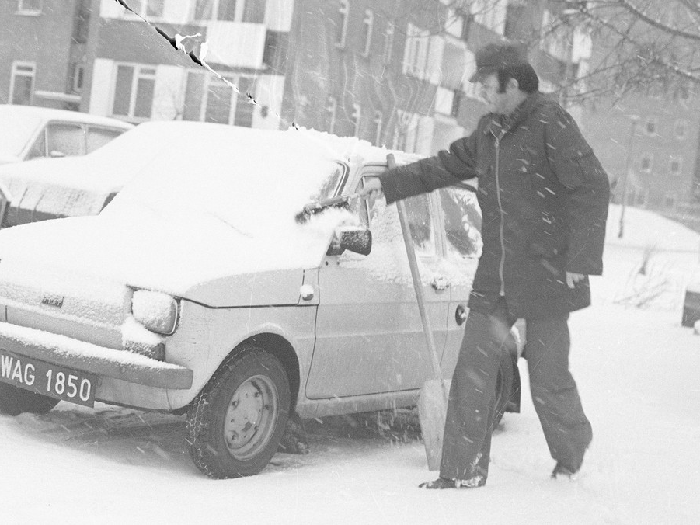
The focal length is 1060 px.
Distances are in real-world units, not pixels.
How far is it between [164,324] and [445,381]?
1.94 metres

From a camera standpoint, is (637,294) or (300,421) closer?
(300,421)

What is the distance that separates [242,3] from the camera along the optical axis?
2997mm

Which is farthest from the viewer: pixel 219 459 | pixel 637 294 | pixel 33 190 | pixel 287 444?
pixel 637 294

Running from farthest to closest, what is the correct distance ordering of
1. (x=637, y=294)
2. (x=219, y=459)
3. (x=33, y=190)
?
(x=637, y=294), (x=33, y=190), (x=219, y=459)

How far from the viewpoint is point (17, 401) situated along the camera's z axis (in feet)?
17.0

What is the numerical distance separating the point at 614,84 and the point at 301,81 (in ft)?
19.8

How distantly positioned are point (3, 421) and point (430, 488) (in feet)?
6.70

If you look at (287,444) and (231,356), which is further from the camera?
(287,444)

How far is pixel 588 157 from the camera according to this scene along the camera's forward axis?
4.58 metres

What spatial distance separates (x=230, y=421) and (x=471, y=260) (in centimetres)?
218

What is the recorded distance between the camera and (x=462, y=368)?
486 centimetres

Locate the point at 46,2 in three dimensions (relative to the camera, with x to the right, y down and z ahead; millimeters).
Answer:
(-2981, -2551, 10317)

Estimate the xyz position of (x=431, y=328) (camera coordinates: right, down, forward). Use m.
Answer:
(0.45, 0.36, 5.82)

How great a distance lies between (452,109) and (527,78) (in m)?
0.45

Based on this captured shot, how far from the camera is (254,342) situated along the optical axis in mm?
4738

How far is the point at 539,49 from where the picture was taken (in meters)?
7.43

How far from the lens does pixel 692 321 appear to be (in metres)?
14.9

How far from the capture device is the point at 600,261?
4.56 m

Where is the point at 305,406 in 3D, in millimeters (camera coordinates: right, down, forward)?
(-212, 689, 5066)

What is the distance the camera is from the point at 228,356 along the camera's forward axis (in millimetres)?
4559

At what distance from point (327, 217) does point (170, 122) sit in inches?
263
